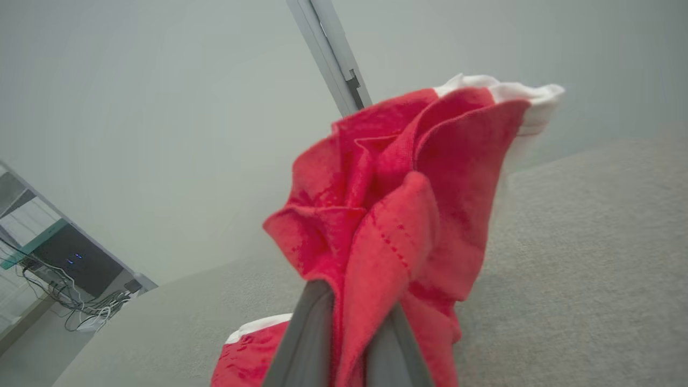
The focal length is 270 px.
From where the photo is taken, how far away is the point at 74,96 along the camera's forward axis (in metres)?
0.596

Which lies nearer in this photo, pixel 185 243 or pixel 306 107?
pixel 306 107

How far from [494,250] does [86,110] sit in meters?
0.888

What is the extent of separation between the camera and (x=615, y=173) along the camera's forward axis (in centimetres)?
22.7

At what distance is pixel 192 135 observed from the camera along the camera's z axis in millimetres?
632

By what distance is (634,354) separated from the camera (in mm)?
125

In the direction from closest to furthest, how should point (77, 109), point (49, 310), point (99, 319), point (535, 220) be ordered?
point (535, 220) → point (77, 109) → point (99, 319) → point (49, 310)

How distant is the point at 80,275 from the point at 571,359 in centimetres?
243.1

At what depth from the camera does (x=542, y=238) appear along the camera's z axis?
205 millimetres

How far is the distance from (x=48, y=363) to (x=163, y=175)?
159.1cm

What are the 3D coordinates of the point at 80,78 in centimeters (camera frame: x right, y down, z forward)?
(-59.2, -31.0, 57.0)

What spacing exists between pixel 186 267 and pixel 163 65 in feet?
2.207

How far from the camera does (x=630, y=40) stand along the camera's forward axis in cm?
41.7

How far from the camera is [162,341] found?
330 mm

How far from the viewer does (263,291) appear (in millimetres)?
316

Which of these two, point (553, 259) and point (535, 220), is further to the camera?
point (535, 220)

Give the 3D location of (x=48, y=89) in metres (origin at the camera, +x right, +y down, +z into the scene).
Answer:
(-0.698, -0.299, 0.589)

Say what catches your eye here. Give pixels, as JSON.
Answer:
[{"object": "white-trimmed hem", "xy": [516, 97]}]
